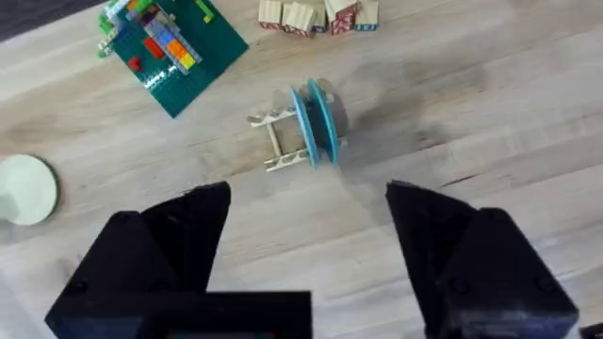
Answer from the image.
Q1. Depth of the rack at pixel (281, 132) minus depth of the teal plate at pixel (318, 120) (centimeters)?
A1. 9.0

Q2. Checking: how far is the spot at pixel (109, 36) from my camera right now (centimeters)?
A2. 52.3

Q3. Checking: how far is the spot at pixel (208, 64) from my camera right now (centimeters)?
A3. 51.4

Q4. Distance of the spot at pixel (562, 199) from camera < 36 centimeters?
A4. No.

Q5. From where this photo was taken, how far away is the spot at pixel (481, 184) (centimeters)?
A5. 49.2

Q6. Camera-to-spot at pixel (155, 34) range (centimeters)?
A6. 44.7

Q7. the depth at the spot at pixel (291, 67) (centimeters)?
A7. 50.7

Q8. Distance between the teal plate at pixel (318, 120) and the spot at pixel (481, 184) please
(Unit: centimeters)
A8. 25.9

